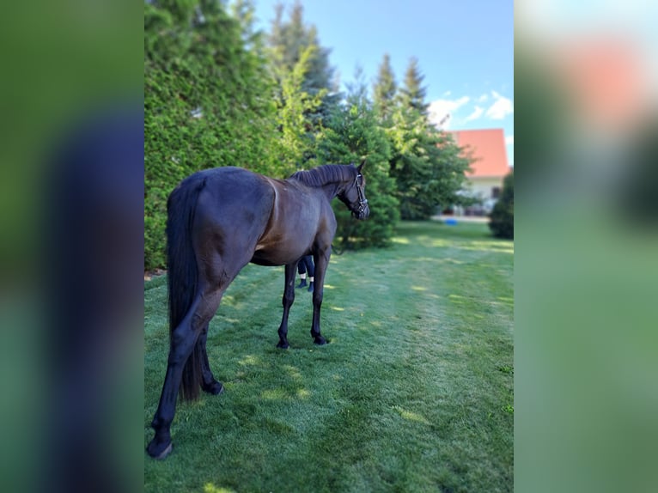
Based on the photo, the length of the dark bay horse at (237, 240) is estimated at 223 cm.
The dark bay horse at (237, 240) lies at roughly 249 cm from the camera.
